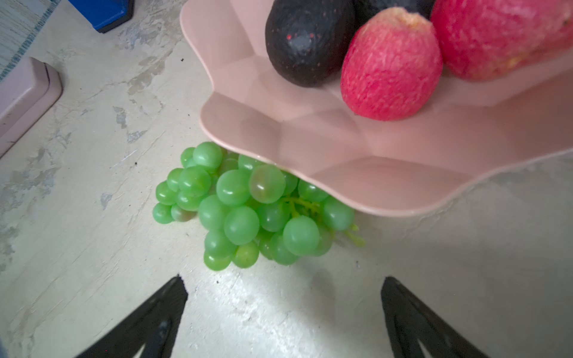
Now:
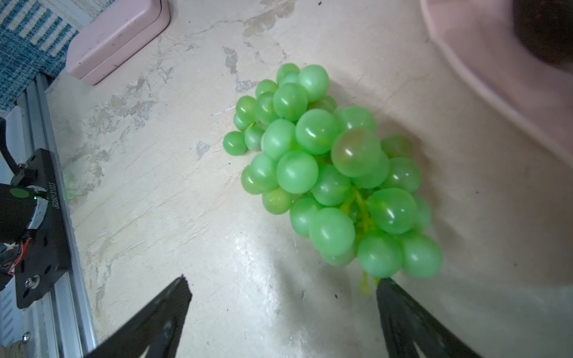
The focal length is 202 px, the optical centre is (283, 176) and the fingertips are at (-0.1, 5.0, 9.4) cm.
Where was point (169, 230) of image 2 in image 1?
[85, 280]
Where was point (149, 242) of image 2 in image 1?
[68, 298]
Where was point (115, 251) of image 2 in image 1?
[35, 319]
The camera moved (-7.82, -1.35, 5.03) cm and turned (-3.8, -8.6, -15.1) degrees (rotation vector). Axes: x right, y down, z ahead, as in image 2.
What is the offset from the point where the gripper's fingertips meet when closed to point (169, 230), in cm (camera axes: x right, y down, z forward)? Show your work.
Same point in image 1: (85, 280)
Lens distortion: small
With the camera's turn undone = (85, 280) rotated by (3.8, 8.6, 15.1) degrees = (125, 209)
Disparity in x = 125 - 169 = -44 px
Pixels from centre = 125 - 283 = -158 px
Depth = (focal length * move right - pixels from centre * move ahead) / disparity = (202 * (-7.82) - (-158) * 5.03) / (-44) = (-1579.64 - (-794.74)) / (-44) = -784.9 / (-44) = 17.8 cm
Right of the camera ≈ -10.1 cm
Down from the camera ≈ 4.5 cm
From the fingertips = (right, down, depth) - fingertips = (-10.1, 4.5, 17.8) - (-0.1, 5.0, 9.4) = (-10.0, -0.5, 8.4) cm
Between the fingers? no
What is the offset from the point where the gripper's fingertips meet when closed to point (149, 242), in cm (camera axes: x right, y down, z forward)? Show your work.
Same point in image 1: (68, 298)
Lens distortion: small
With the camera's turn undone = (68, 298) rotated by (3.8, 8.6, 15.1) degrees = (110, 219)
Disparity in x = 110 - 149 = -39 px
Pixels from centre = 110 - 283 = -173 px
Depth = (focal length * move right - pixels from centre * move ahead) / disparity = (202 * (-7.82) - (-173) * 5.03) / (-39) = (-1579.64 - (-870.19)) / (-39) = -709.45 / (-39) = 18.2 cm
Right of the camera ≈ -12.2 cm
Down from the camera ≈ 5.7 cm
From the fingertips = (right, down, depth) - fingertips = (-12.2, 5.7, 18.2) - (-0.1, 5.0, 9.4) = (-12.1, 0.7, 8.8) cm
Between the fingers? no
